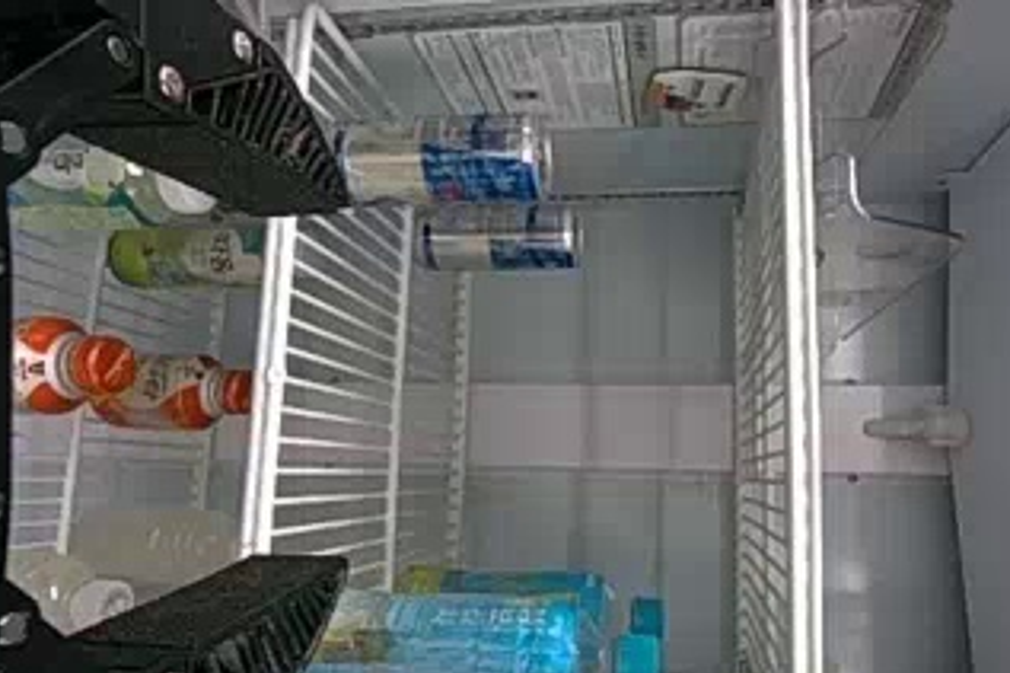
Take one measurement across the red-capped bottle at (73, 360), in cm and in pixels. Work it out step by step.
Physical size ≈ 5.8 cm
Endpoints: (73, 320), (73, 409)
Size in the image = 409 - 320 = 89 px
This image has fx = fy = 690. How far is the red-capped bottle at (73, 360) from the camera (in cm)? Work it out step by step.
Depth = focal length · physical size / size in the image = 690 · 5.8 / 89 = 45.0 cm
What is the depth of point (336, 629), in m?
0.38
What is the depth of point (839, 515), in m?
0.66
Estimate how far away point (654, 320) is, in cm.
70.6
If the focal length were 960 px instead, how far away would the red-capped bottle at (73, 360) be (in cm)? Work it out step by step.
Depth = focal length · physical size / size in the image = 960 · 5.8 / 89 = 62.6 cm
